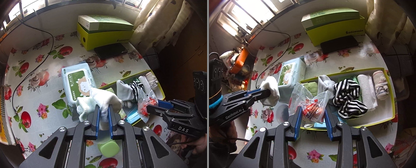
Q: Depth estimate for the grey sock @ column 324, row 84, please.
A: 19.0 cm.
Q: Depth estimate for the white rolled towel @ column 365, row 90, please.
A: 17.4 cm.
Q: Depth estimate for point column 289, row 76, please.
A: 24.8 cm.
